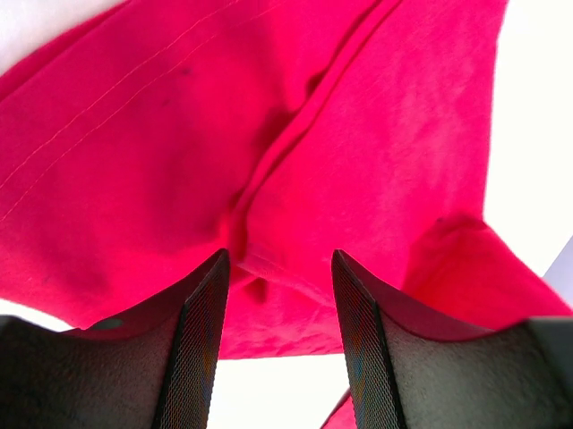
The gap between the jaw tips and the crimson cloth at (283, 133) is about 5 cm.
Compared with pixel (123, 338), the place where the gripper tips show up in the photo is higher.
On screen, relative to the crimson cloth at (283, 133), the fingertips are lower.
